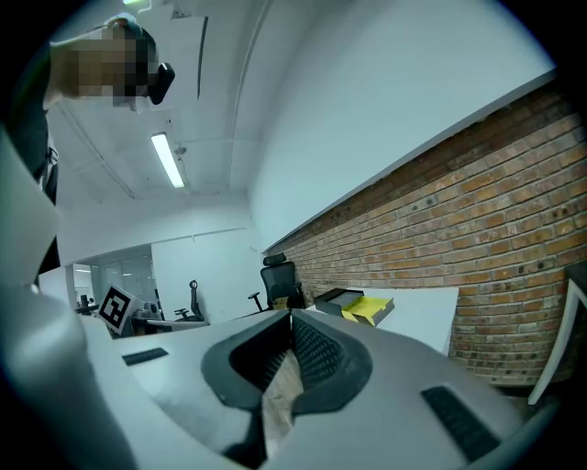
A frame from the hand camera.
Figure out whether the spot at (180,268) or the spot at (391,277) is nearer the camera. spot at (391,277)
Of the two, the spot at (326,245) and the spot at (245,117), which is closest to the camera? spot at (326,245)
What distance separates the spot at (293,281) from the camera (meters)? 1.87
